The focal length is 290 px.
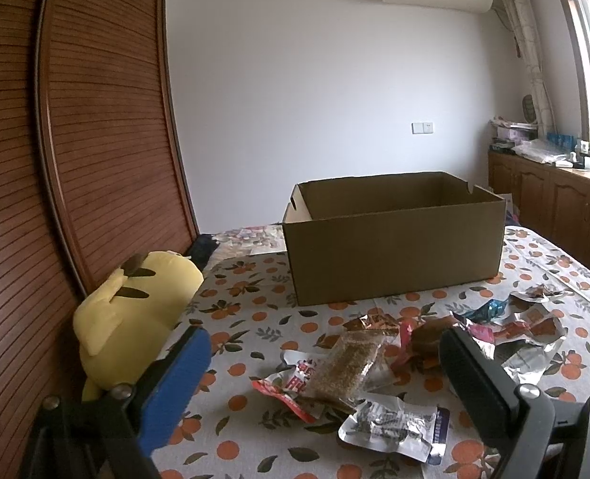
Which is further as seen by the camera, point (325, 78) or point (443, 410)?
point (325, 78)

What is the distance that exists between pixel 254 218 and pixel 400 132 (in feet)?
4.335

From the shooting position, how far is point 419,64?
5.770 feet

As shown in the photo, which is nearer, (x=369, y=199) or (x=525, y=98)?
(x=369, y=199)

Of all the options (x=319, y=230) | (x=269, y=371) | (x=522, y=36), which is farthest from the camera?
(x=522, y=36)

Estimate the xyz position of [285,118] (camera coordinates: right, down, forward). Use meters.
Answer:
(-0.081, -0.890, 2.020)

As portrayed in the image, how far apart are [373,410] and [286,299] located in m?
0.236

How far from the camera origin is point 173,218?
114.1cm

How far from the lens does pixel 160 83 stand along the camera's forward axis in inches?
40.51

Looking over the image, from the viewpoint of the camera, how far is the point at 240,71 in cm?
190.5

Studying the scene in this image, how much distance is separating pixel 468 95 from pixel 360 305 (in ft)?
7.393

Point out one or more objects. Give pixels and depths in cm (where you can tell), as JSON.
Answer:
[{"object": "silver packet", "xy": [393, 429], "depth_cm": 18.0}, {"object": "orange-patterned tablecloth", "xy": [253, 460], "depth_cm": 18.9}, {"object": "yellow plush toy", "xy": [132, 313], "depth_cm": 54.5}, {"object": "slatted wooden wardrobe", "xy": [92, 133], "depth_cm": 65.8}, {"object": "clear-wrapped brown bar", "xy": [343, 368]}, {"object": "open brown cardboard box", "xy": [393, 247], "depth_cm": 35.0}]

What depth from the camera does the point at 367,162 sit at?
6.850 feet

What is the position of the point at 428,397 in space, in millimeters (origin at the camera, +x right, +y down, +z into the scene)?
(119, 145, 219)

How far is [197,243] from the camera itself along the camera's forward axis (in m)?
1.246

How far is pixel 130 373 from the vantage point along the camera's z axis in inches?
18.38

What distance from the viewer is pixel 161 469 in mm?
177

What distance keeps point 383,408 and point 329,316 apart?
168mm
